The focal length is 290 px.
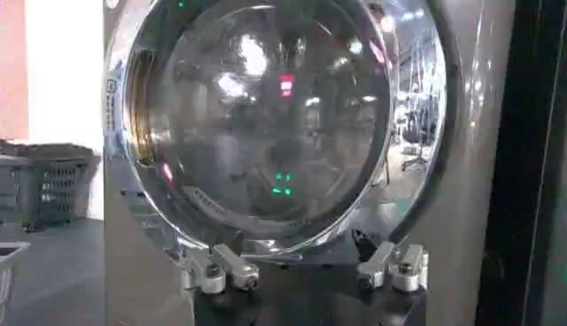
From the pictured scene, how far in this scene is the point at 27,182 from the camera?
1251 mm

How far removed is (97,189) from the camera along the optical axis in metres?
1.438

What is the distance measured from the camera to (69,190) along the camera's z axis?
4.466 ft
